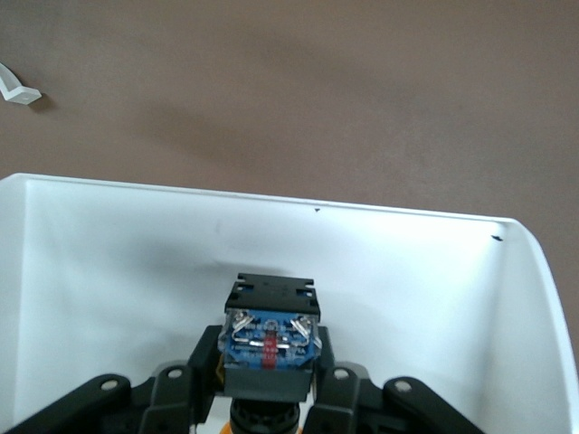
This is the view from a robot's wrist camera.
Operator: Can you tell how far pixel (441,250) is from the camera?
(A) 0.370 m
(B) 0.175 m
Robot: B
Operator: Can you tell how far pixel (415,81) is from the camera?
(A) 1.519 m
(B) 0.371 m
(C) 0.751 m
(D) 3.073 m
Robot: B
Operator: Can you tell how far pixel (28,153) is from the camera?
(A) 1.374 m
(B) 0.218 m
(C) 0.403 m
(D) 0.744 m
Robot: C
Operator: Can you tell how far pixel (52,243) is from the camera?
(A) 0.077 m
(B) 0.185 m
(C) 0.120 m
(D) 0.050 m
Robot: B
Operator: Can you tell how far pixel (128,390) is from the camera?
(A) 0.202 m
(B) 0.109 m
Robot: B
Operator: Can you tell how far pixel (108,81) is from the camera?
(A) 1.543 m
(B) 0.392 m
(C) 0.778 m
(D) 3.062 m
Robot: B
